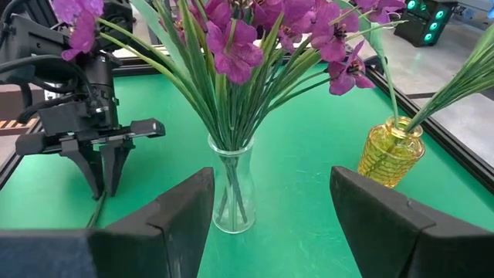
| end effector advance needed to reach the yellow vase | 20.6 cm |
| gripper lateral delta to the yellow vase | 18.4 cm to the right |
